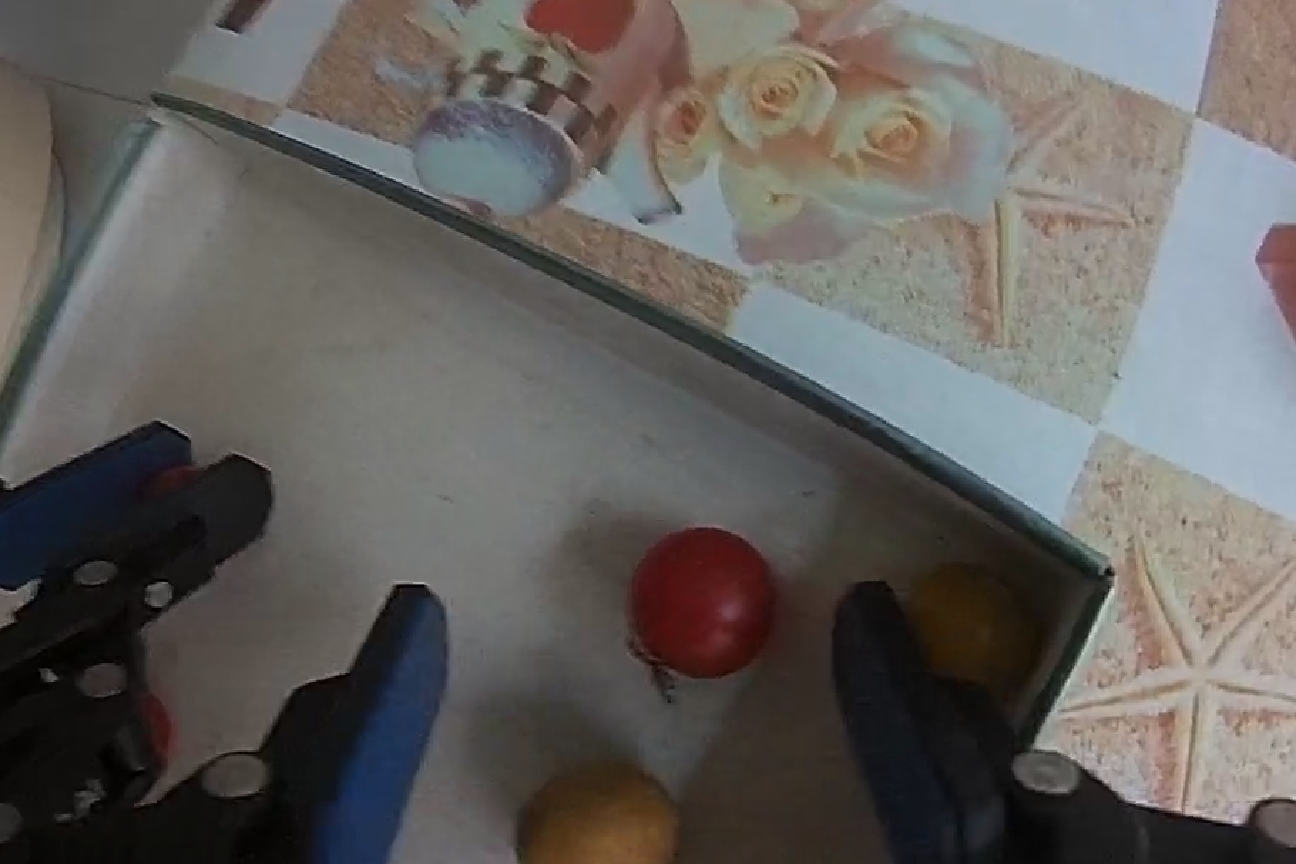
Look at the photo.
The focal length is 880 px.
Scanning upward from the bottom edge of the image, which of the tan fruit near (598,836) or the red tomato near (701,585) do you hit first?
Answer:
The tan fruit.
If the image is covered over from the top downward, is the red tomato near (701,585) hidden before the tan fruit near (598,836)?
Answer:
Yes.
